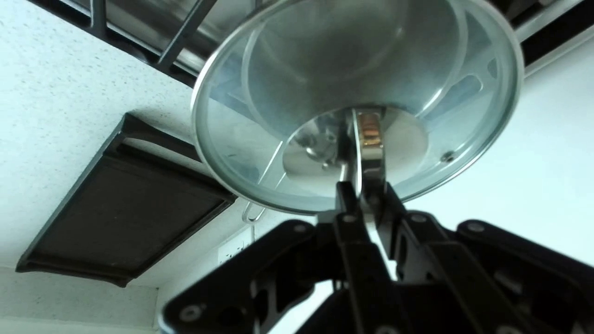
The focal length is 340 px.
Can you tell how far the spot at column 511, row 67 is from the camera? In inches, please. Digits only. 6.4
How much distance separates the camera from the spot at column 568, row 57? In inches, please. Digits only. 15.0
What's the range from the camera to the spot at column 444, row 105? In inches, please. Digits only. 7.1
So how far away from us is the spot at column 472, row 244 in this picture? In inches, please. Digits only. 4.5
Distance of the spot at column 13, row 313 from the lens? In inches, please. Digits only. 27.5
